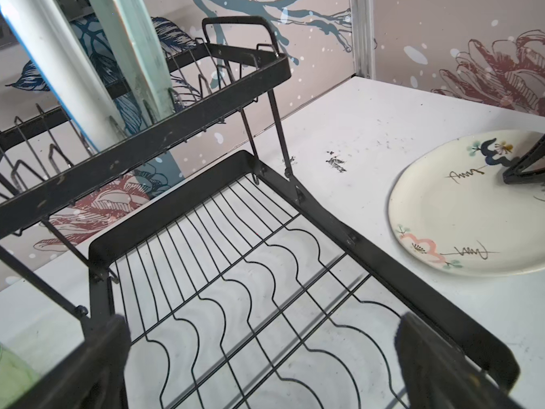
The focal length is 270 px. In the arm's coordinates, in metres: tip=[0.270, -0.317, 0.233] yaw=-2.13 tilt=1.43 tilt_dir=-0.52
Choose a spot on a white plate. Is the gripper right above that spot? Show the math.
White plate: pixel (41, 42)
Spot straight below the gripper: below the picture
Error right in the picture ≈ -0.095 m
Error up in the picture ≈ 0.109 m
Picture right, in the arm's axes = (cos(yaw), sin(yaw)) = (cos(-2.13), sin(-2.13)) = (-0.531, -0.848)
Picture up, in the arm's axes = (-sin(yaw), cos(yaw)) = (0.848, -0.531)
Move = error right × picture right + error up × picture up = -0.095 × (-0.531, -0.848) + 0.109 × (0.848, -0.531) = (0.143, 0.023) m
Goal = tip + move = (0.270, -0.317) + (0.143, 0.023) = (0.413, -0.294) m
Distance to move = √(0.143² + 0.023²) = 0.145 m
Lined up (within 0.02 m)? 0.145 ≥ 0.02, so no
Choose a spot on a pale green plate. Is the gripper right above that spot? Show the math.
Pale green plate: pixel (129, 28)
Spot straight below the gripper: below the picture
Error right in the picture ≈ -0.058 m
Error up in the picture ≈ 0.135 m
Picture right, in the arm's axes = (cos(yaw), sin(yaw)) = (cos(-2.13), sin(-2.13)) = (-0.531, -0.848)
Picture up, in the arm's axes = (-sin(yaw), cos(yaw)) = (0.848, -0.531)
Move = error right × picture right + error up × picture up = -0.058 × (-0.531, -0.848) + 0.135 × (0.848, -0.531) = (0.145, -0.023) m
Goal = tip + move = (0.270, -0.317) + (0.145, -0.023) = (0.415, -0.340) m
Distance to move = √(0.145² + (-0.023)²) = 0.147 m
Lined up (within 0.02 m)? 0.147 ≥ 0.02, so no
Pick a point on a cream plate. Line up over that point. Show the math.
Cream plate: pixel (482, 218)
Spot straight below the gripper: below the picture
Error right in the picture ≈ 0.223 m
Error up in the picture ≈ 0.183 m
Picture right, in the arm's axes = (cos(yaw), sin(yaw)) = (cos(-2.13), sin(-2.13)) = (-0.531, -0.848)
Picture up, in the arm's axes = (-sin(yaw), cos(yaw)) = (0.848, -0.531)
Move = error right × picture right + error up × picture up = 0.223 × (-0.531, -0.848) + 0.183 × (0.848, -0.531) = (0.037, -0.286) m
Goal = tip + move = (0.270, -0.317) + (0.037, -0.286) = (0.307, -0.603) m
Distance to move = √(0.037² + (-0.286)²) = 0.288 m
Lined up before the move (within 0.02 m)? 0.288 ≥ 0.02, so no
